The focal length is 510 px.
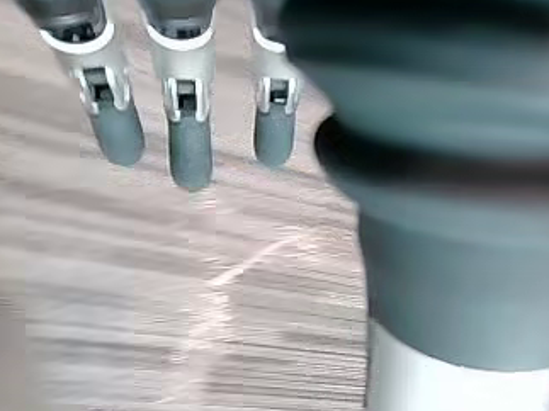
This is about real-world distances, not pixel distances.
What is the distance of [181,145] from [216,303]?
35.9 cm

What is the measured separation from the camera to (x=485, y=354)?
65 mm

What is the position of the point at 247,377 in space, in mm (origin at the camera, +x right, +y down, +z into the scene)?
(-29, 181, 521)

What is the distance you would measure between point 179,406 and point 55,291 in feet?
0.535

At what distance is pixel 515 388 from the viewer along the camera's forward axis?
0.068 m

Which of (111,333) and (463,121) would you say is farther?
(111,333)

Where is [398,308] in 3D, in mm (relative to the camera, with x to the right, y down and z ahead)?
(17, 14, 68)

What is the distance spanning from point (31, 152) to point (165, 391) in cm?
25.8

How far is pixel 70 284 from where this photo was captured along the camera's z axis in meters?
0.464

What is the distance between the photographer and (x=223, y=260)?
21.01 inches

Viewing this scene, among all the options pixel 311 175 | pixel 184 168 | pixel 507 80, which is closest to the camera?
pixel 507 80

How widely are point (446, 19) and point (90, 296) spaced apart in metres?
0.468

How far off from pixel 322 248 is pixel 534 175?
53.6 centimetres

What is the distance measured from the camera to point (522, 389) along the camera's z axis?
6.8 centimetres

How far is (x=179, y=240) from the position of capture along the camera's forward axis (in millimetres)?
518

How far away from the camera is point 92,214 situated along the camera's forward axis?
1.601 ft

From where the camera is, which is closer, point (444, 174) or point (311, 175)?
point (444, 174)

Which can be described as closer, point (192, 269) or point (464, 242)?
point (464, 242)

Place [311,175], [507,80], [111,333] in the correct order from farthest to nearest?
[311,175] > [111,333] > [507,80]

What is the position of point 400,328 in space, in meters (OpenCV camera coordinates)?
(0.017, 0.017, 0.069)

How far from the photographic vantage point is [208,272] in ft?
1.720

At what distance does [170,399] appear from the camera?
48.3cm
